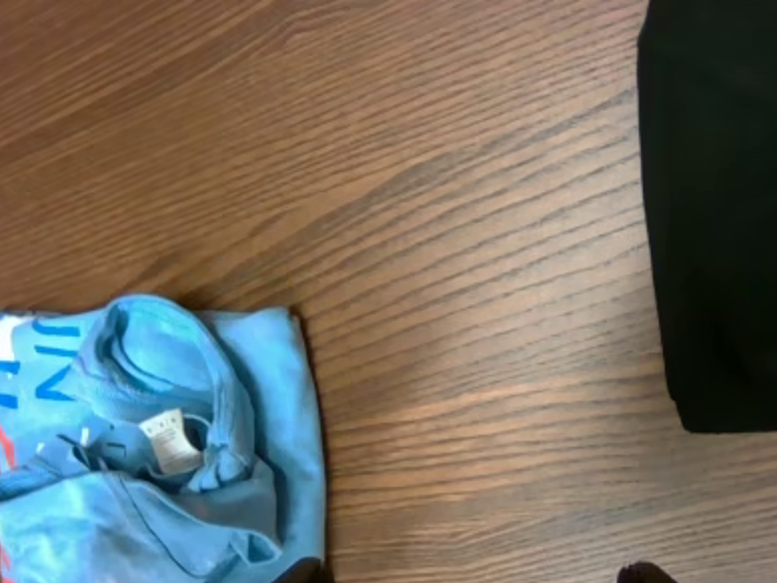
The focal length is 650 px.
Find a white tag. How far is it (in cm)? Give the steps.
Pixel: (179, 457)
Endpoints: (159, 416), (185, 472)
Size in pixels = √((185 - 159)² + (472 - 416)²) = 62 px
Real size ≈ 3.2 cm
Distance = focal length × real size / size in pixels = 650 × 3.2 / 62 = 33.5 cm
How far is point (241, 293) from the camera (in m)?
0.361
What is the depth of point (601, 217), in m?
0.306
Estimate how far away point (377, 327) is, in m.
0.344
